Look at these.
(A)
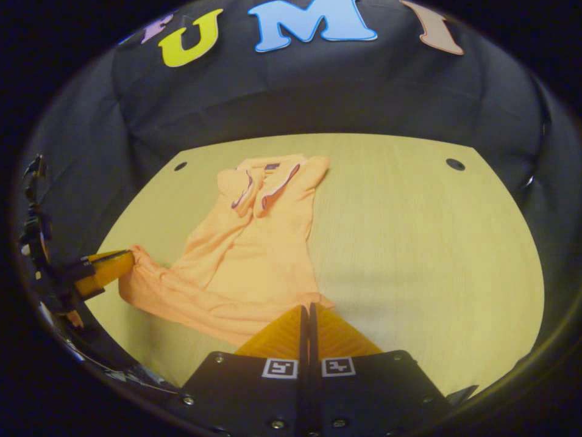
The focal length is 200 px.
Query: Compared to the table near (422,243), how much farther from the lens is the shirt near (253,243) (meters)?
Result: approximately 0.063 meters
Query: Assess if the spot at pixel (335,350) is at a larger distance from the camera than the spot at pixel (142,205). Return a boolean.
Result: false
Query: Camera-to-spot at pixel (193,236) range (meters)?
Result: approximately 0.306 meters
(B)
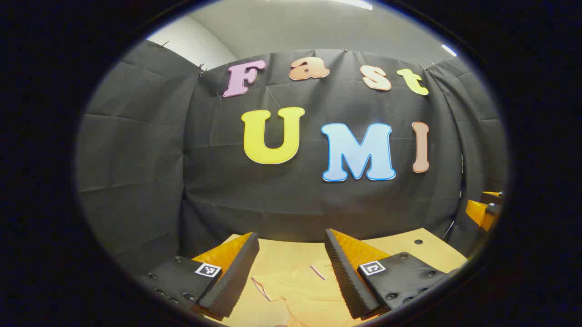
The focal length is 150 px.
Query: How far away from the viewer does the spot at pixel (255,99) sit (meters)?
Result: approximately 0.861 meters
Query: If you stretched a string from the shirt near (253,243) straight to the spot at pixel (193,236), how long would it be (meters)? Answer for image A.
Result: approximately 0.111 meters
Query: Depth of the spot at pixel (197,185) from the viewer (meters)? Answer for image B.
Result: approximately 0.842 meters
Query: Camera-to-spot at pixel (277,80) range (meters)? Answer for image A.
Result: approximately 0.442 meters
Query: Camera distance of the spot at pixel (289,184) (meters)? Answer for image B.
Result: approximately 0.739 meters
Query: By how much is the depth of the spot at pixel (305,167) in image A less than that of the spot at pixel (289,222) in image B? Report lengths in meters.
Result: 0.322 meters
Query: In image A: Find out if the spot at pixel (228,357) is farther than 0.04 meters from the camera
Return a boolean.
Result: true
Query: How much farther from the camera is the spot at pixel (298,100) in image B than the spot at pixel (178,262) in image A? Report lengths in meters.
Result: 0.514 meters
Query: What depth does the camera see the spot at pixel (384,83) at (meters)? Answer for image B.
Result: approximately 0.673 meters
